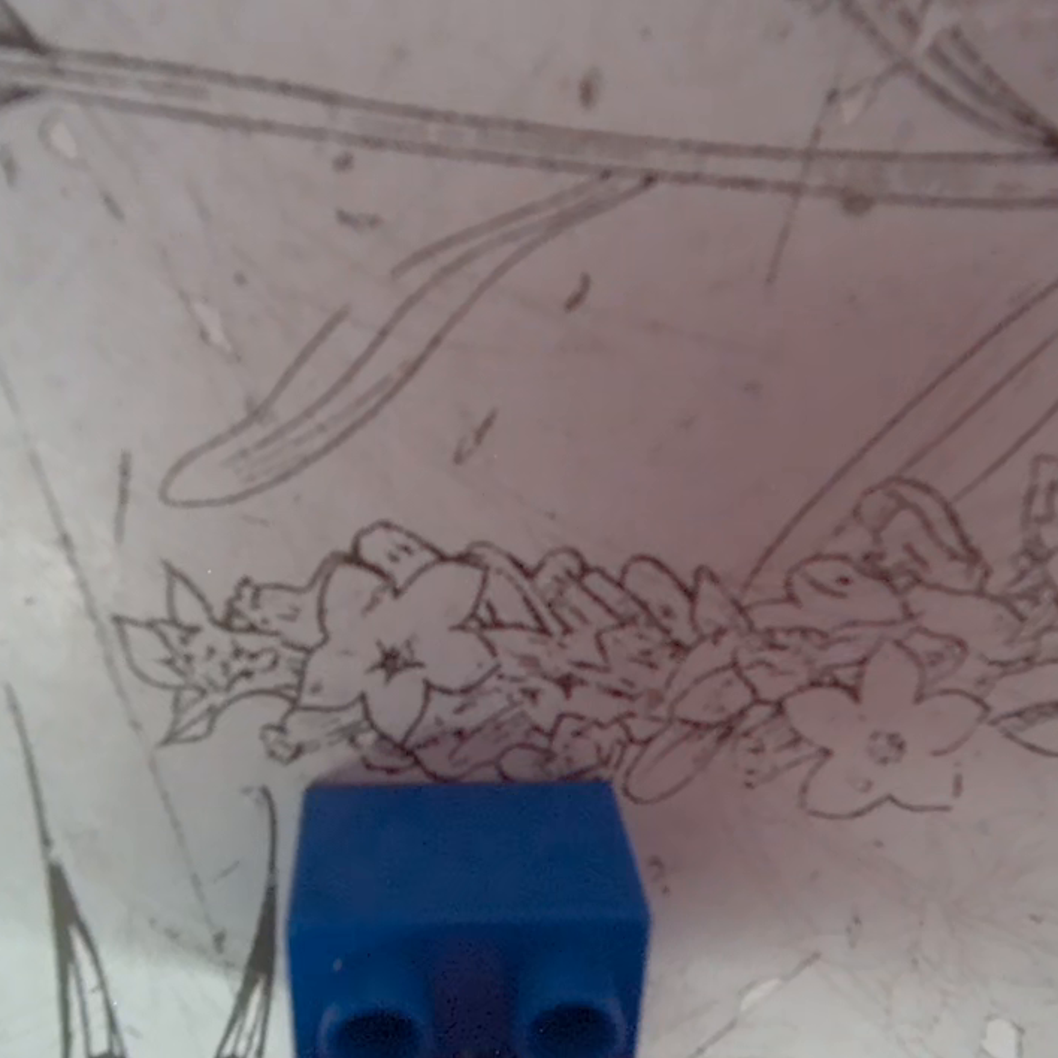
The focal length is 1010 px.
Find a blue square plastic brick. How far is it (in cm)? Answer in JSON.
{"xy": [469, 922], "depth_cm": 8.7}
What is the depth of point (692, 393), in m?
0.088
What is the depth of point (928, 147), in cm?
8.1
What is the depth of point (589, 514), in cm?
9.2
